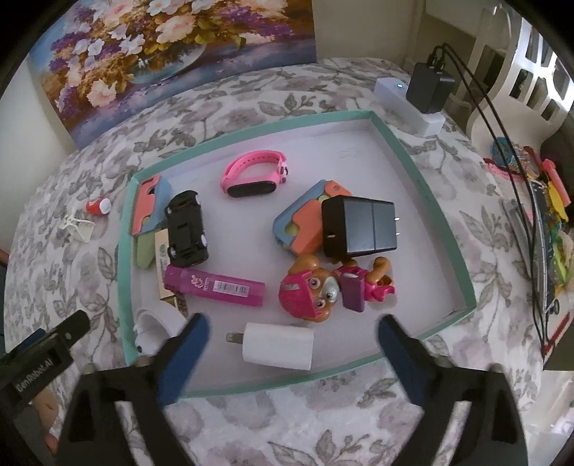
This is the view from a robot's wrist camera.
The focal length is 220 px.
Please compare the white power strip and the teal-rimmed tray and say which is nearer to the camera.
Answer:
The teal-rimmed tray
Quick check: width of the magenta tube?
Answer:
0.8 in
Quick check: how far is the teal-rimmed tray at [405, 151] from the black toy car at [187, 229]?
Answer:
8.6 in
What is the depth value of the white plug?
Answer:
4.8 in
